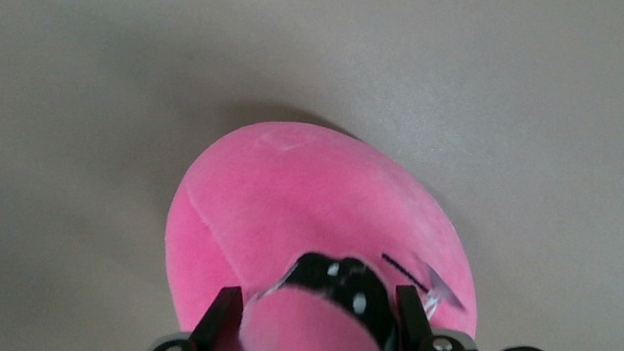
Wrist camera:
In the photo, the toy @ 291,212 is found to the left of the gripper.
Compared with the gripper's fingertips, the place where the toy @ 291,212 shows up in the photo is higher.
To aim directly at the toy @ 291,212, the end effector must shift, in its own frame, up.
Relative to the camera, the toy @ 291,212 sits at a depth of 6.5 in.
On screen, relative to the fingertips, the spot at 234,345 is lower.
